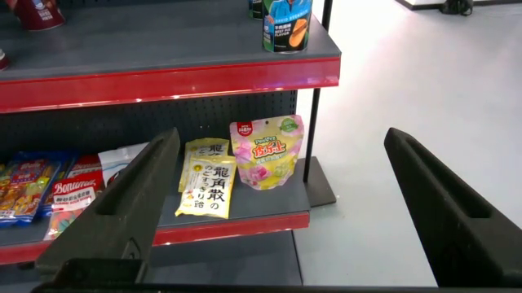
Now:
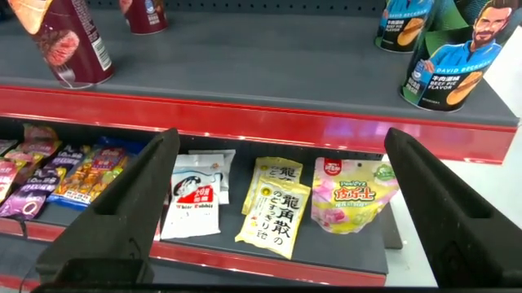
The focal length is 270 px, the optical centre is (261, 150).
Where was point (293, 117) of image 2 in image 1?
[181, 74]
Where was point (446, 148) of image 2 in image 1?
[299, 79]
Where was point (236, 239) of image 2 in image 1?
[177, 214]
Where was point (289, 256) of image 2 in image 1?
[226, 216]
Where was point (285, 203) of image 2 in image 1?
[216, 174]
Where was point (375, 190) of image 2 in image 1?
[285, 142]
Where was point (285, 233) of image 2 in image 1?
[219, 198]
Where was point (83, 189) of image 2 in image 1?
[4, 205]
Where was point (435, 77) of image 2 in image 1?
[276, 27]
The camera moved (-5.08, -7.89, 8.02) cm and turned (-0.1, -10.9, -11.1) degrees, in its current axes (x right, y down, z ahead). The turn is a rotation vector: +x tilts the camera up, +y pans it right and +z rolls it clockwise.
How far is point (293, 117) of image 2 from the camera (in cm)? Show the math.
Same point in image 1: (181, 74)
Lens distortion: small
With the camera's turn undone = (181, 74) rotated by (0.1, 10.9, 11.1) degrees = (250, 67)
Shift in y = 67 - 117 = -50 px
Pixels from centre = 67 - 150 = -83 px
Depth = (focal length · move down - pixels from centre · move ahead) / shift = (270 · (-7.89) - (-83) · 8.02) / (-50) = (-2130.3 - (-665.66)) / (-50) = -1464.64 / (-50) = 29.3 cm
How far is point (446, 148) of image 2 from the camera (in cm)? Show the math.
Same point in image 1: (299, 79)
Lens distortion: small
With the camera's turn undone = (299, 79) rotated by (0.1, 10.9, 11.1) degrees = (367, 89)
Shift in x = 367 - 446 = -79 px
Pixels from centre = 367 - 261 = 106 px
Depth = (focal length · move right - pixels from centre · move ahead) / shift = (270 · (-5.08) - 106 · 8.02) / (-79) = (-1371.6 - 850.12) / (-79) = -2221.72 / (-79) = 28.1 cm
